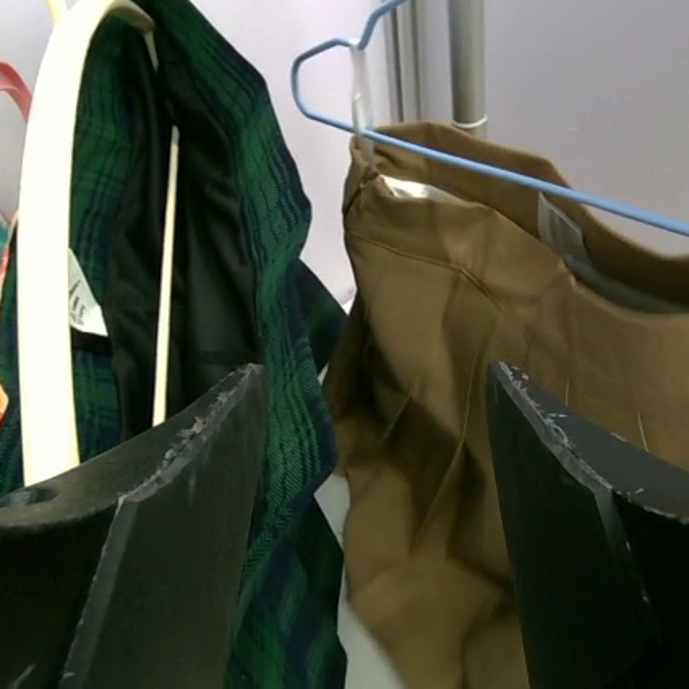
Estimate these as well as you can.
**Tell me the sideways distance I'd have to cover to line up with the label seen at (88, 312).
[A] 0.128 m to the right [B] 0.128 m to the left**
B

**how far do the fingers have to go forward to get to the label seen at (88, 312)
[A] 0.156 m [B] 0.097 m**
B

